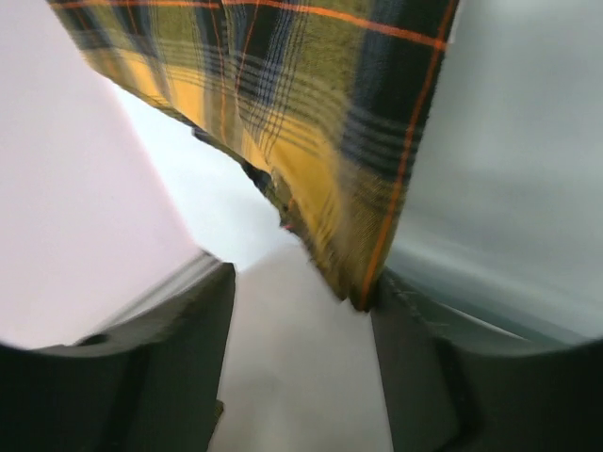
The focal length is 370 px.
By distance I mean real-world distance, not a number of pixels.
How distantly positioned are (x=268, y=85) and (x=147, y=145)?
38.3 centimetres

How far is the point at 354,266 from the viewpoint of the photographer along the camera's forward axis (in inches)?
5.26

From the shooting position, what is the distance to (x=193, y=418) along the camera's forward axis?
0.305ft

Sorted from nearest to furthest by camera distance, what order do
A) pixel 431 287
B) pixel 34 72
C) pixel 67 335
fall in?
pixel 431 287, pixel 34 72, pixel 67 335

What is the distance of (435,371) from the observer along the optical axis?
7.3 centimetres

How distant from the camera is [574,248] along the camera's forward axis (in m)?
0.15

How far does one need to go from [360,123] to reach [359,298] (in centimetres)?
6.2

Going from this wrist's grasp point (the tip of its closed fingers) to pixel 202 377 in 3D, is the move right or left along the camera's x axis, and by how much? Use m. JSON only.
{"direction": "left", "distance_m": 0.027}

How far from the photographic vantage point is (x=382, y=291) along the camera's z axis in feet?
0.39

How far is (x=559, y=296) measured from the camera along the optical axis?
0.17 m

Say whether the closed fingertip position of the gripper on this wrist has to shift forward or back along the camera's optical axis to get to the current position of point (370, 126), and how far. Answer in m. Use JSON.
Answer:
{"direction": "back", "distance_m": 0.032}

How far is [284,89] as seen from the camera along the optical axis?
150mm

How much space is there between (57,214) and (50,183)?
0.134 feet

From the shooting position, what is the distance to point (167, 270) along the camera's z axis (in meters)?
0.60

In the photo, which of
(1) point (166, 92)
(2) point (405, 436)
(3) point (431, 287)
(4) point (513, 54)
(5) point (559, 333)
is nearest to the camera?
(2) point (405, 436)

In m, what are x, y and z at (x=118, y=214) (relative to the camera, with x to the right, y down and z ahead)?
(-0.266, -0.019, 0.517)

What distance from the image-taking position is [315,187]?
0.15 metres

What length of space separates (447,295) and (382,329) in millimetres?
120

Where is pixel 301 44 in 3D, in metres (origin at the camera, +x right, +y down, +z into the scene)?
(-0.002, -0.067, 0.135)

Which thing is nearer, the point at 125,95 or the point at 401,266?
the point at 401,266

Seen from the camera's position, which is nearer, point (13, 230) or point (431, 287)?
point (431, 287)

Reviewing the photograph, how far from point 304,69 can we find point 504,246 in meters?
0.12

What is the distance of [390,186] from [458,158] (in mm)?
63

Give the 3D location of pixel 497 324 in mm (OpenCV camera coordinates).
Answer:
(107, 54, 205)

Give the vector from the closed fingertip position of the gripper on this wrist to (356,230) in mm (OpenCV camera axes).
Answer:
(19, -17, -19)

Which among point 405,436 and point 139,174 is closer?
point 405,436

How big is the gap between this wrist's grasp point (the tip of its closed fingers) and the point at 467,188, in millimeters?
86
